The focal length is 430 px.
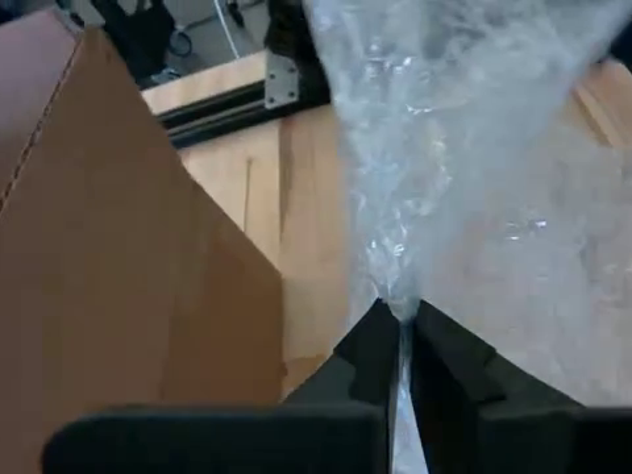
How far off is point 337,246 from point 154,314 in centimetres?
25.0

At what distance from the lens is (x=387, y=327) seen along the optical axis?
0.084 metres

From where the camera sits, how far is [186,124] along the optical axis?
72.0cm

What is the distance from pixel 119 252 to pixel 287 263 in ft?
0.852

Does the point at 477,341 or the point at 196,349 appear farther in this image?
the point at 196,349

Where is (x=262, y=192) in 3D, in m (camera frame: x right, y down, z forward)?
(-0.068, -0.057, 0.566)

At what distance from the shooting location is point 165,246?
283 mm

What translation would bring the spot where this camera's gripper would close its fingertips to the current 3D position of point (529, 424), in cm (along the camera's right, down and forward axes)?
(0.0, 0.0, -6.5)

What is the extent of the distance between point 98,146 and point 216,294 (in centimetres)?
13.7

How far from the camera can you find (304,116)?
63.1cm

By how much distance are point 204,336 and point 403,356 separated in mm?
241

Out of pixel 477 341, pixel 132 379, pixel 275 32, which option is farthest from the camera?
pixel 275 32

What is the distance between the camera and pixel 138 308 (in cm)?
24.9

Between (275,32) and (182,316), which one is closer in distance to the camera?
(182,316)

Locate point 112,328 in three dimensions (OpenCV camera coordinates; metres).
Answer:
(-0.103, 0.047, 0.228)

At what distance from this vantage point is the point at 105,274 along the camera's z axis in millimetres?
229

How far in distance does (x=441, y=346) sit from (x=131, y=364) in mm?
208

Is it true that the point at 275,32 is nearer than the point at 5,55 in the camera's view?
No

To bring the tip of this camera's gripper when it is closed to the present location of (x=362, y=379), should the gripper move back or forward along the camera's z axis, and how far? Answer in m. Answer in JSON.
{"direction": "back", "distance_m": 0.045}

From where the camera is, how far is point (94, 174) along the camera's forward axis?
231 mm

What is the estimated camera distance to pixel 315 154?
0.575 metres

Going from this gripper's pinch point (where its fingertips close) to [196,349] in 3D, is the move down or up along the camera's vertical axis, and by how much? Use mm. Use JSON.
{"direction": "down", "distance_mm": 55}

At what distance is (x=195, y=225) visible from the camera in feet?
1.062

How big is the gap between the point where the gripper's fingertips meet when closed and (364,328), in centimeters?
2.7

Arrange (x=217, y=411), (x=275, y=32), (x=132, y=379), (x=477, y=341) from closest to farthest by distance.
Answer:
(x=217, y=411)
(x=477, y=341)
(x=132, y=379)
(x=275, y=32)

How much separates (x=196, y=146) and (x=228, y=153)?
6.7cm

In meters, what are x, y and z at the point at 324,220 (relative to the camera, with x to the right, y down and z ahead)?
(0.011, -0.019, 0.505)
